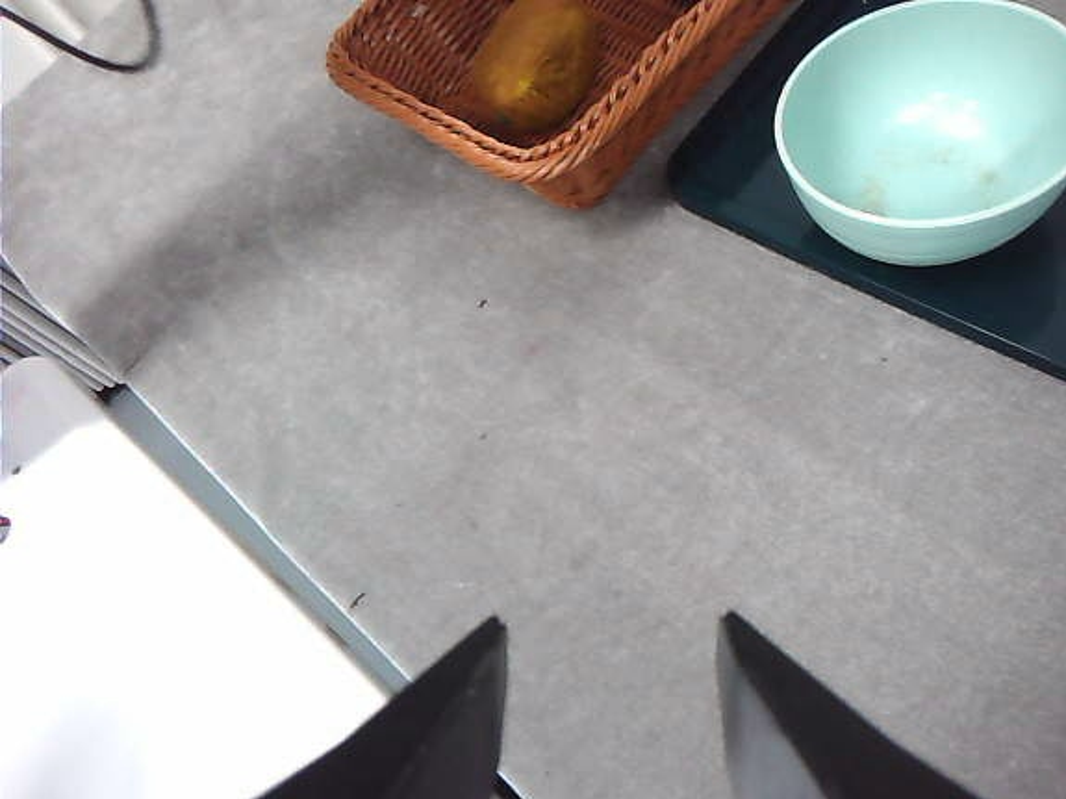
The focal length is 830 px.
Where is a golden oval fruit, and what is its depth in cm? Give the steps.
Position in the image: (533, 62)
Edge pixels: (473, 66), (596, 66)
Span in pixels = 596 - 473 = 123 px
Physical span ≈ 6.4 cm
Distance from the camera = focal length × physical span / span in pixels = 830 × 6.4 / 123 = 43.2 cm
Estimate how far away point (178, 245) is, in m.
0.514
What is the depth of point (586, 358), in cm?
39.2
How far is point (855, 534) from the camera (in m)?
0.322
